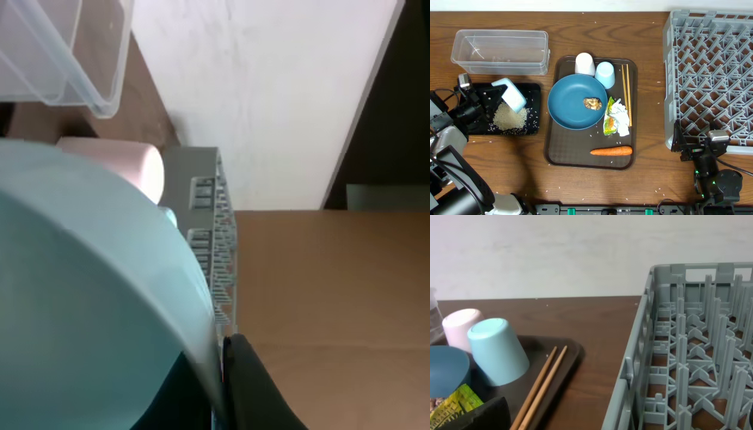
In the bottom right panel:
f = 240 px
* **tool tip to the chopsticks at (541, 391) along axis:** 0.190 m
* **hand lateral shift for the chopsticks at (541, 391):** Left 0.120 m
